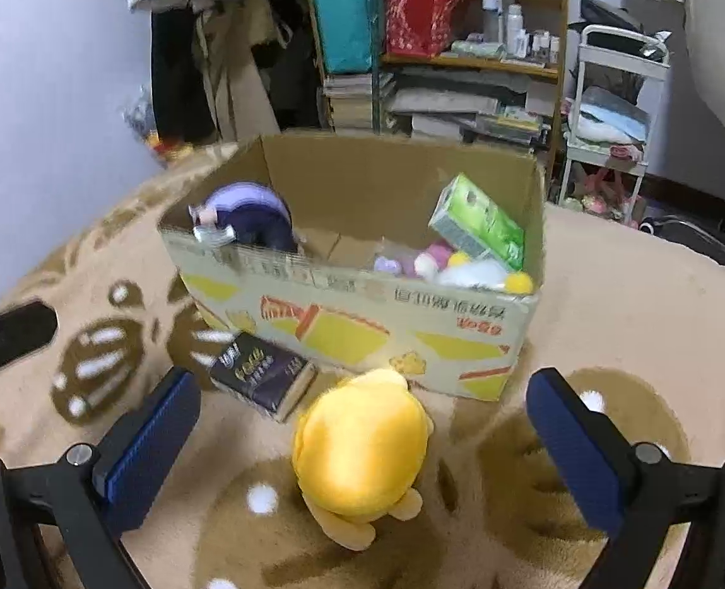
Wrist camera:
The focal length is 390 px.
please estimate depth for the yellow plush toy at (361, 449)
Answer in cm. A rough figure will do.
20 cm
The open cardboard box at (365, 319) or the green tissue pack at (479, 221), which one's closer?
The open cardboard box
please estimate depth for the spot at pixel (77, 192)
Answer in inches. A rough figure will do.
39 in
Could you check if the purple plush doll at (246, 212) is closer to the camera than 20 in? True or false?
True
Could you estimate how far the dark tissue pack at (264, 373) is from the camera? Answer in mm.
259 mm
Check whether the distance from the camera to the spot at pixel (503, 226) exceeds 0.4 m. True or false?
False
